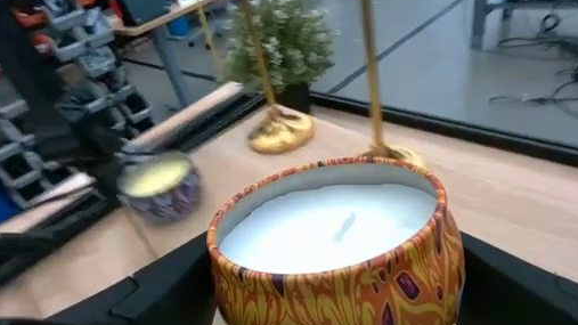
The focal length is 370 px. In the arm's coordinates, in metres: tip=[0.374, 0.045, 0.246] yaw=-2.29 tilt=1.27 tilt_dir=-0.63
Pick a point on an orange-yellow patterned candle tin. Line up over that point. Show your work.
Orange-yellow patterned candle tin: at (336, 241)
Going straight down, the gripper lands at: (326, 244)
Error right in the picture ≈ 0.004 m
Error up in the picture ≈ -0.012 m
Picture right, in the arm's axes = (cos(yaw), sin(yaw)) = (cos(-2.29), sin(-2.29)) = (-0.659, -0.752)
Picture up, in the arm's axes = (-sin(yaw), cos(yaw)) = (0.752, -0.659)
Move = error right × picture right + error up × picture up = 0.004 × (-0.659, -0.752) + (-0.012) × (0.752, -0.659) = (-0.012, 0.005) m
Target = tip + move = (0.374, 0.045) + (-0.012, 0.005) = (0.362, 0.050) m
Distance to move = √((-0.012)² + 0.005²) = 0.013 m
Lined up before moving (within 0.02 m)? 0.013 < 0.02, so yes
